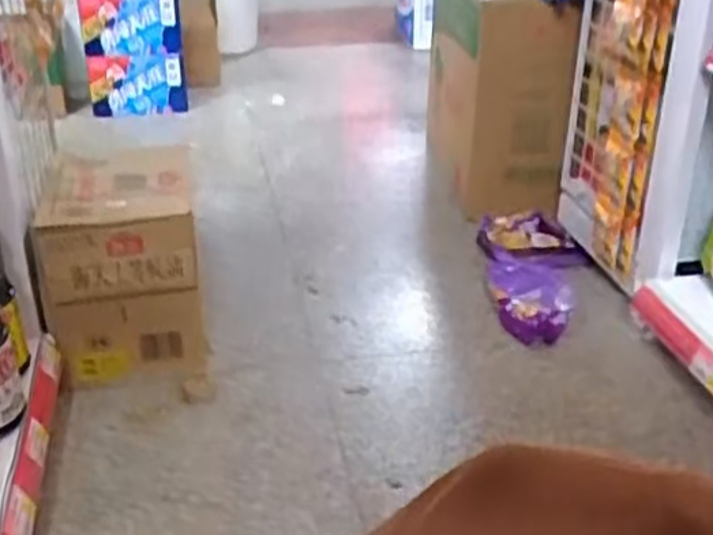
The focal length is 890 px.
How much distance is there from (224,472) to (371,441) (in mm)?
209

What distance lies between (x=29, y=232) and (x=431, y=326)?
0.621m

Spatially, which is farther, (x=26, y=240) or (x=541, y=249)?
(x=541, y=249)

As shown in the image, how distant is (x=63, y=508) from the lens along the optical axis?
42.69 inches

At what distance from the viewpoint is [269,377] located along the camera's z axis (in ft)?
4.405

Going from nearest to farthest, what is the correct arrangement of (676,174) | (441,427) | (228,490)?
(228,490) → (441,427) → (676,174)

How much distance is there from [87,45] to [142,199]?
42.24 inches

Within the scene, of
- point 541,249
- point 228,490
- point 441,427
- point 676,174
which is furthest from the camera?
point 541,249

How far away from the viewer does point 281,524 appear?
3.535ft

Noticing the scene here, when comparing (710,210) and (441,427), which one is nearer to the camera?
(441,427)

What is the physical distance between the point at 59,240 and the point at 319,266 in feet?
1.789

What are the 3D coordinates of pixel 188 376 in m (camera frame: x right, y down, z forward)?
(-0.243, 0.157, 1.279)

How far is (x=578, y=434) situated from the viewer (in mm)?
1275

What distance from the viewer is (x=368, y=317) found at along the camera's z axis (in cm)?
147.9

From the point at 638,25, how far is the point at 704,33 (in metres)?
0.087

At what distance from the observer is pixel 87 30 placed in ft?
6.903

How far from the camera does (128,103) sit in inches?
85.58

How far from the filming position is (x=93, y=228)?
47.07 inches

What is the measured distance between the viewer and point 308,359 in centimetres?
140.0

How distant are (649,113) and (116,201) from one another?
794 mm

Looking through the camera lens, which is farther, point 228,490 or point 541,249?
point 541,249

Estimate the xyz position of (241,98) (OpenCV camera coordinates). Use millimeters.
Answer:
(-290, -426, 2242)

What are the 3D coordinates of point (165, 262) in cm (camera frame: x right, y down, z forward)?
(-26.2, -0.7, 121.3)
